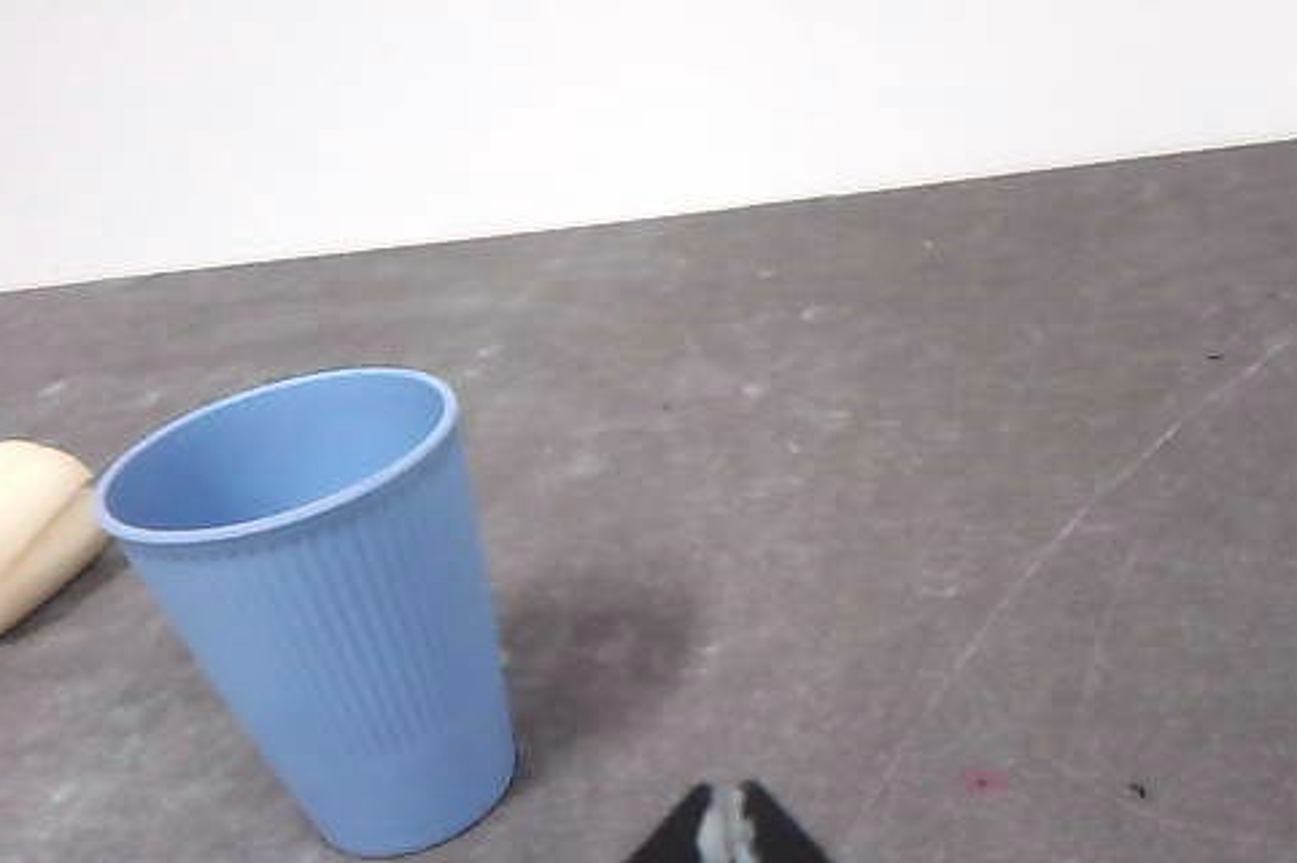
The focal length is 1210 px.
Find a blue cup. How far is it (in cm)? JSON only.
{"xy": [295, 521], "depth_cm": 24.7}
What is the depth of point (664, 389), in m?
0.537
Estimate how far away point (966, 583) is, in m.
0.374
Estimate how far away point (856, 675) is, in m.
0.346
